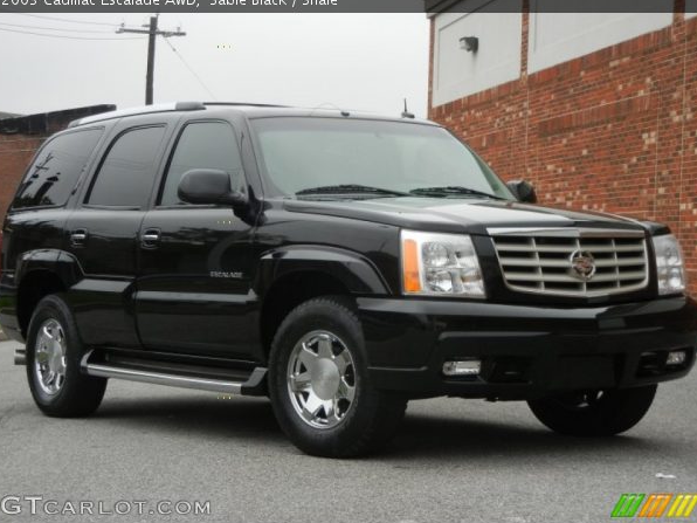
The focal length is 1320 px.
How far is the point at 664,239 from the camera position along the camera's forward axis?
24.1ft

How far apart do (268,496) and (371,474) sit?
702 mm

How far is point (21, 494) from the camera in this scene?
607 centimetres

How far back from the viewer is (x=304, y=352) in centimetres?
697

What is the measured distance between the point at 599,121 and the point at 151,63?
2852 cm

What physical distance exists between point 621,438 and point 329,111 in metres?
2.69

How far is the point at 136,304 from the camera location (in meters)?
8.33

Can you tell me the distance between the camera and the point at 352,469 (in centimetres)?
651

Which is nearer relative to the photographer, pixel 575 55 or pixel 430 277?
pixel 430 277

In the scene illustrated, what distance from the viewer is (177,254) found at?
26.2 feet

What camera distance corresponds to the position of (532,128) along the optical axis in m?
20.3

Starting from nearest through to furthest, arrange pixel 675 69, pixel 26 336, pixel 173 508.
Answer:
pixel 173 508 < pixel 26 336 < pixel 675 69

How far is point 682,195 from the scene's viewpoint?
52.8 ft

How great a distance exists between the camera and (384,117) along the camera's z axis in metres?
8.57

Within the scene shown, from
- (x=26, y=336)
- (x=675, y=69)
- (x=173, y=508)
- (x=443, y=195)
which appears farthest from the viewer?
(x=675, y=69)

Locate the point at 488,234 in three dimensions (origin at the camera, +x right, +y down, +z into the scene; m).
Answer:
(0.69, -0.13, 6.56)

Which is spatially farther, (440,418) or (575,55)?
(575,55)

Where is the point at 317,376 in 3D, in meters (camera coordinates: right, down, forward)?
(-0.16, 0.60, 6.90)

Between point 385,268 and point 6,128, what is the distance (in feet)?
144

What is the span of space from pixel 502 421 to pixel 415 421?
0.57 meters

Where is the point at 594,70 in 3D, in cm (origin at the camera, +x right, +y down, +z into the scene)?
(342, -265, 1832)

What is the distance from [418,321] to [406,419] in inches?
103

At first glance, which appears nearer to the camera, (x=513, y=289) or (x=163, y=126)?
(x=513, y=289)
